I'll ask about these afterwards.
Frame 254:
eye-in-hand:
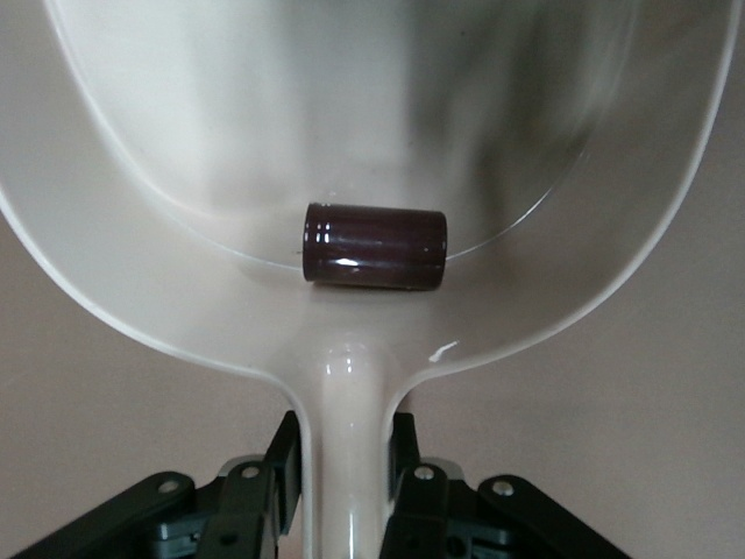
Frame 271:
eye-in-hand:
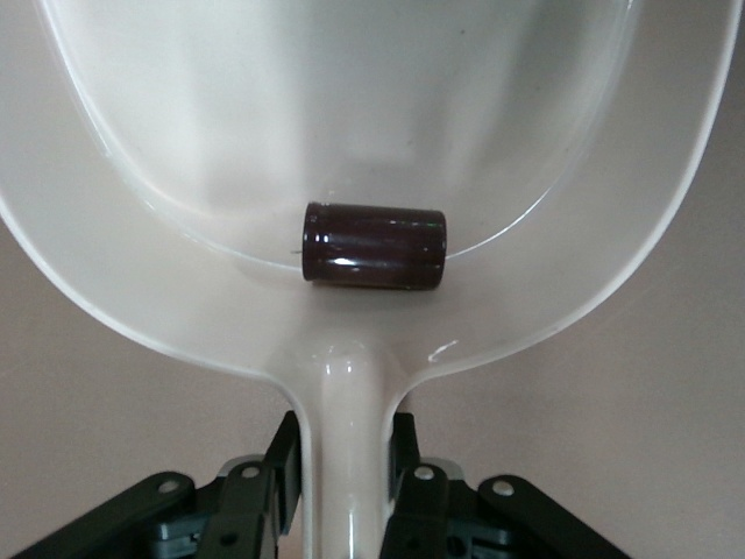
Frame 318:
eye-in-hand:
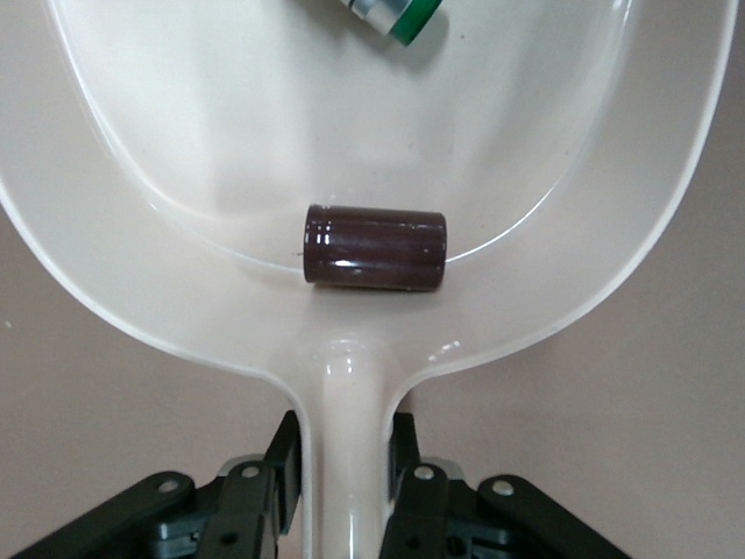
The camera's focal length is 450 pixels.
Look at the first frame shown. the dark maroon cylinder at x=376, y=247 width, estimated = 3.0 centimetres
